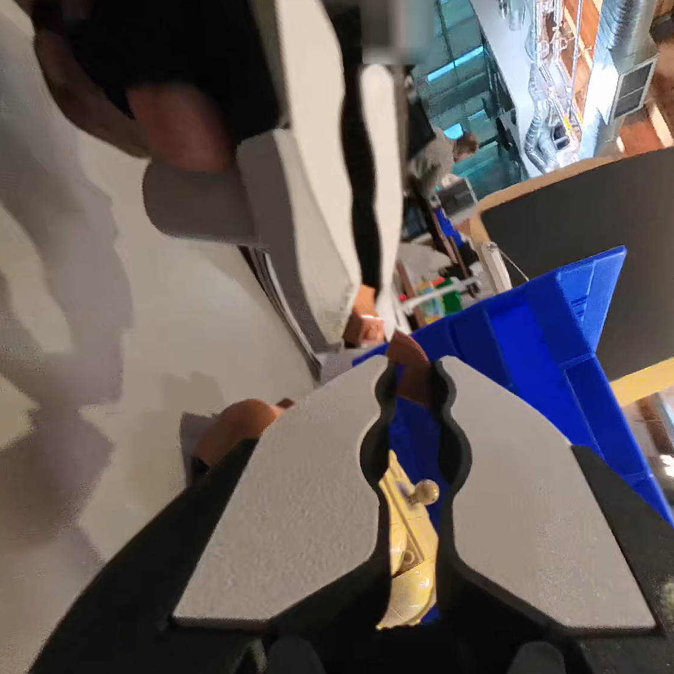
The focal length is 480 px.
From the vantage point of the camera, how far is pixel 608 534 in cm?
6.7

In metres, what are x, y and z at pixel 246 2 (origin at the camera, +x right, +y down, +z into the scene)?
(-0.016, -0.065, 0.109)

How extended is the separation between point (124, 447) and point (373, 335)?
0.097 metres

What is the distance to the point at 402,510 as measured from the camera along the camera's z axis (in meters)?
0.173

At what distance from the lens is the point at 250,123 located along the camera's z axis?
11.9 centimetres

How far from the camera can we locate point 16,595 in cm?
12.7

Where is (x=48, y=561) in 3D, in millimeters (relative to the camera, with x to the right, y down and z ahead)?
(-75, 61, 137)

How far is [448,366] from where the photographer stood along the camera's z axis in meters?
0.117

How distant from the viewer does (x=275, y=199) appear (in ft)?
0.399

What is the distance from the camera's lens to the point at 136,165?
0.268 meters

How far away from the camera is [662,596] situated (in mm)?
57

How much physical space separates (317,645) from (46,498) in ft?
0.363

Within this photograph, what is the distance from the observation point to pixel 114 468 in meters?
0.169

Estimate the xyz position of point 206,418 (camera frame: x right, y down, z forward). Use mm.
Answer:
(-54, 38, 222)
